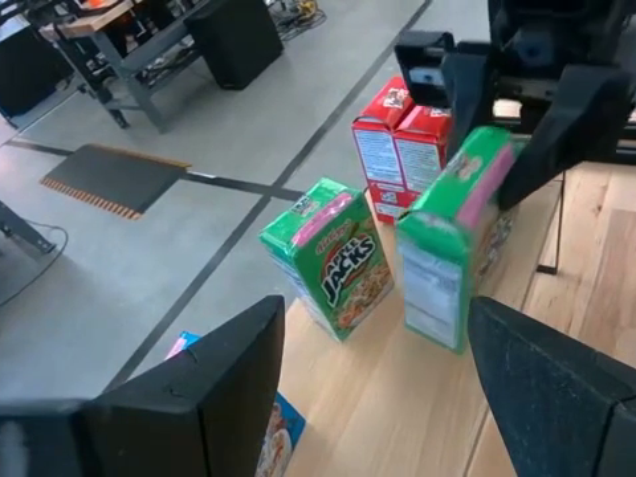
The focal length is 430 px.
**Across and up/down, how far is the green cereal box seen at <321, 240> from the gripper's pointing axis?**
1.0 inches left, 1.8 inches down

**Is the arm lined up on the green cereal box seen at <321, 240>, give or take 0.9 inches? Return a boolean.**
False

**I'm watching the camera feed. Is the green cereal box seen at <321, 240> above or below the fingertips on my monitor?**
Above

